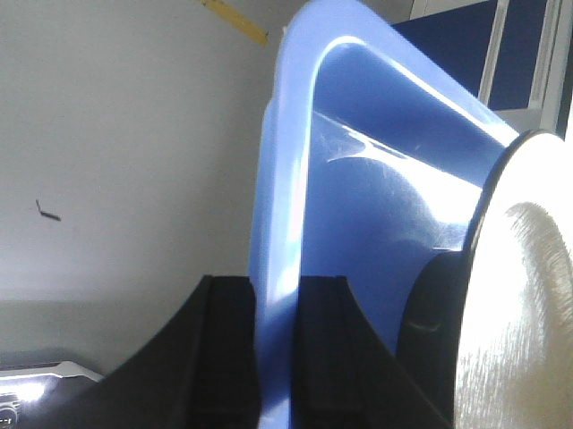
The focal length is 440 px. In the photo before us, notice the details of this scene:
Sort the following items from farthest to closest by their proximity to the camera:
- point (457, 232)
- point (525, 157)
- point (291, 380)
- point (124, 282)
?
point (124, 282)
point (457, 232)
point (525, 157)
point (291, 380)

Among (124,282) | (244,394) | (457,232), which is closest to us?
(244,394)

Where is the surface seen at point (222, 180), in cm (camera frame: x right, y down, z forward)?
(-16.5, -5.1, 133.8)

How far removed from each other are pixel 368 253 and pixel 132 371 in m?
0.18

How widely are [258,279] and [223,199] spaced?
1244 millimetres

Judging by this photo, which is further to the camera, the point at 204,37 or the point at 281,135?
the point at 204,37

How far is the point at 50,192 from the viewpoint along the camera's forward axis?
103.7 centimetres

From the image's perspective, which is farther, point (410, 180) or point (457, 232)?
point (457, 232)

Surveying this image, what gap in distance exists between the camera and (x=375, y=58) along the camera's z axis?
160mm

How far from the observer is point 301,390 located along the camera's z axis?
7.8 centimetres

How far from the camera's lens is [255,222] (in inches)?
4.90

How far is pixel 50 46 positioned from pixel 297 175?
3.591ft

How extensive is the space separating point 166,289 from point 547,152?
1.16 m

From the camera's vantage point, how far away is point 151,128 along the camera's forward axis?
119.0cm

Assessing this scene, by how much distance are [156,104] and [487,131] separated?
1083mm

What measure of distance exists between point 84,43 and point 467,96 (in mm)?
1079

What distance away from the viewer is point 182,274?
1275mm

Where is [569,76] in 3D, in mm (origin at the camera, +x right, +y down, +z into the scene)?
(766, -316, 1157)

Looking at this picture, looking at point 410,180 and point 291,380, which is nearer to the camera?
point 291,380

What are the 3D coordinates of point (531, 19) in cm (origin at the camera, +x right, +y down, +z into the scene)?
(73.3, -51.3, 127.4)

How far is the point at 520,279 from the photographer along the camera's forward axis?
0.846 feet

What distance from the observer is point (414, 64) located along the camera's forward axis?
6.90 inches

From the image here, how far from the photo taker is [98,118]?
1.10m
